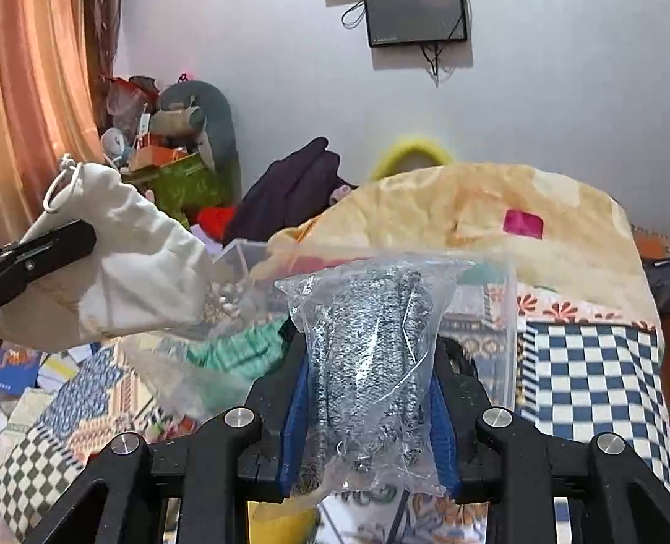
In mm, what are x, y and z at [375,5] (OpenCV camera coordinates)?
(140, -1046, 1237)

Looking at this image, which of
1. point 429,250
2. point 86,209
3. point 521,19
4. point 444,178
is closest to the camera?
point 86,209

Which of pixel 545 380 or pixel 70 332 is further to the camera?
pixel 545 380

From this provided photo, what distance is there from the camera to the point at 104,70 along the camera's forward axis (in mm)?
1674

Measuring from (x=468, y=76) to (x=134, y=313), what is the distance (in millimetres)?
1538

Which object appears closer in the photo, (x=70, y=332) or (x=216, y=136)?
(x=70, y=332)

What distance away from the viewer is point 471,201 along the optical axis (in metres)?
0.78

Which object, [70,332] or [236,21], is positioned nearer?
[70,332]

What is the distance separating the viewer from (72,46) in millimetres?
1372

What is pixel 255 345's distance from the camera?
0.977ft

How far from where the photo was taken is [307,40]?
1.47 m

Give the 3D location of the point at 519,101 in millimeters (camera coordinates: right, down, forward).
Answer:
(734, -686, 1300)

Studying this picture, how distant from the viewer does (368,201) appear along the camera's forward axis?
0.90 meters

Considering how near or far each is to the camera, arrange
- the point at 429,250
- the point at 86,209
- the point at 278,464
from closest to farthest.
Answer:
1. the point at 278,464
2. the point at 86,209
3. the point at 429,250

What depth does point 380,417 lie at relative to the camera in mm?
99

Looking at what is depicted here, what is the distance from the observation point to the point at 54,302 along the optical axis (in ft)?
0.52

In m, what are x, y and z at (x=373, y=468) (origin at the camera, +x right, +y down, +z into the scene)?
(0.010, 0.054, 0.095)

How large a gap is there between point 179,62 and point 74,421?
6.620 feet

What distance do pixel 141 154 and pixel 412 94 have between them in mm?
1207

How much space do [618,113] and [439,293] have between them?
1.65 m

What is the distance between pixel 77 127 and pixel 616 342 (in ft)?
6.93

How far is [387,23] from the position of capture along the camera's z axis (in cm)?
126.2

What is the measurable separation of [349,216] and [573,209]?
50.9 cm
